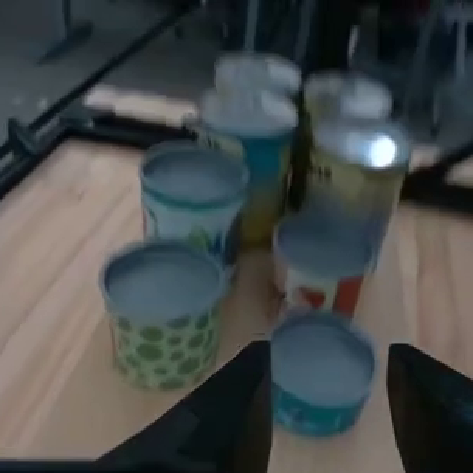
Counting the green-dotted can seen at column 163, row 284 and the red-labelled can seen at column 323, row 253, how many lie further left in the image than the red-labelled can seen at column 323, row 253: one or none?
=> one
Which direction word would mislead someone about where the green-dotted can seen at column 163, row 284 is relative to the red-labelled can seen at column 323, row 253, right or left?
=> right
